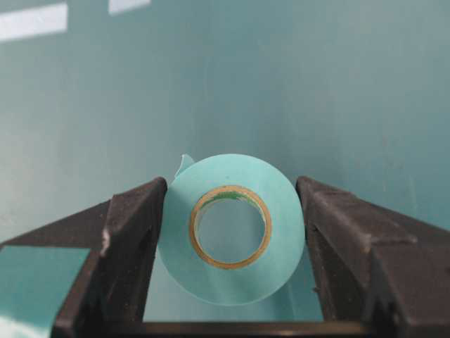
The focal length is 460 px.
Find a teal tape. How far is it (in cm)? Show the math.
Position in the image: (246, 284)
Opposite edges: (222, 304), (243, 156)
Size in the image = sqrt((243 - 222)^2 + (304 - 156)^2) = 149 px
Real size: about 5.3 cm
Distance from the camera = focal length * real size / size in the image = 460 * 5.3 / 149 = 16.4 cm
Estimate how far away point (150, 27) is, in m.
0.251
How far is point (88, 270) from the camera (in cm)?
8.3
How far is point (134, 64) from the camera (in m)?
0.246
